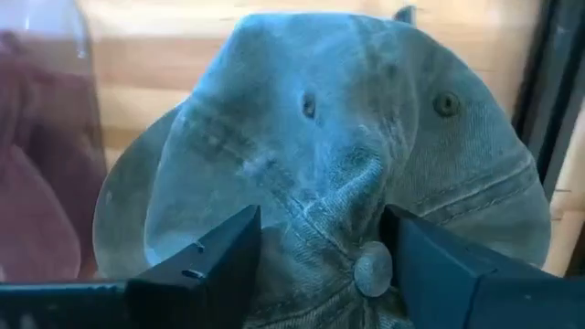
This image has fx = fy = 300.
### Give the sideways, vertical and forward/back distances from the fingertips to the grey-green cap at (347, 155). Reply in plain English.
5 mm right, 26 mm up and 8 mm back from the fingertips.

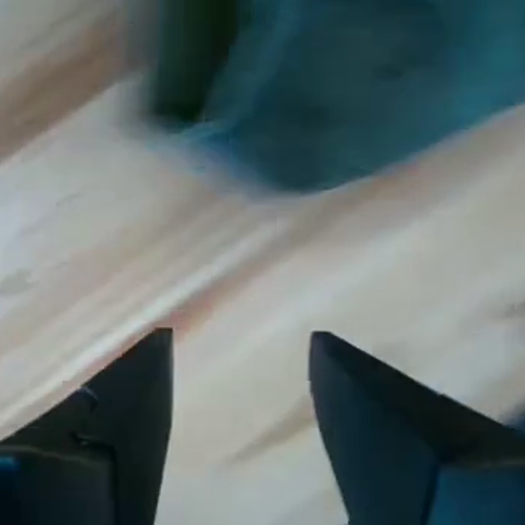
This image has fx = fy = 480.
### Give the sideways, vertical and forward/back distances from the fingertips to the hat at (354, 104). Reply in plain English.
46 mm right, 53 mm up and 99 mm forward from the fingertips.

